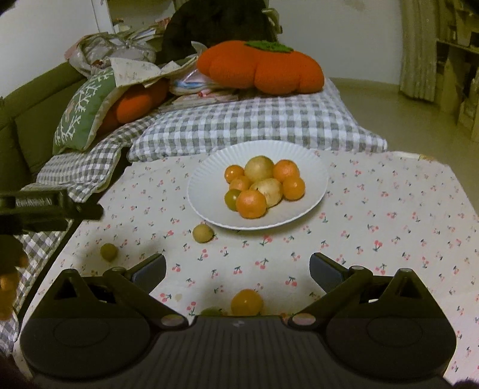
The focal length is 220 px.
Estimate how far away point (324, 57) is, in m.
1.765
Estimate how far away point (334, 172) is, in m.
0.374
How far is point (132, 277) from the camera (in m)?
0.084
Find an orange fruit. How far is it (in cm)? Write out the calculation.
Pixel: (250, 201)
Opposite edges: (236, 204), (266, 204)
Apparent size = 266 − 236 = 30 px
Real size ≈ 3.8 cm
Depth = focal length × real size ÷ apparent size = 220 × 3.8 ÷ 30 = 27.9 cm
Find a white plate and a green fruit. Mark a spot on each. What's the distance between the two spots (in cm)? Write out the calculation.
White plate: pixel (207, 184), depth ≈ 35.7 cm
Green fruit: pixel (232, 195), depth ≈ 31.0 cm
Difference in the image plane ≈ 4.6 cm
Depth difference = 35.7 − 31.0 = 4.7 cm
Distance = √(difference in the image plane² + depth difference²) = √(4.6² + 4.7²) = 6.6 cm
